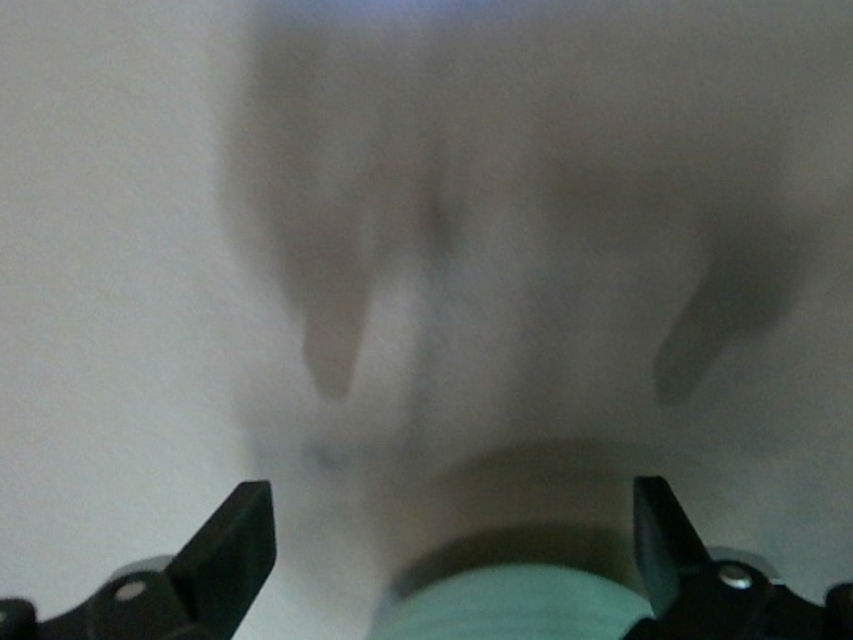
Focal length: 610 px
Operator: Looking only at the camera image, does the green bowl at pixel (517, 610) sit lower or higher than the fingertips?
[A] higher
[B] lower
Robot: [B] lower
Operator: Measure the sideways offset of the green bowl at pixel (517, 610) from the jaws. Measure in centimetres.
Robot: Right by 1.7 cm
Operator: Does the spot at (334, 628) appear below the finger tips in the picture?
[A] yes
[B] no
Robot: [A] yes
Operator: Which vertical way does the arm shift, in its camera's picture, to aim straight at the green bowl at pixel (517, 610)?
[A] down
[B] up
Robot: [A] down
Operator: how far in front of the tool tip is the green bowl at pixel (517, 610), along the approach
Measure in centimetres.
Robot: 0.9 cm
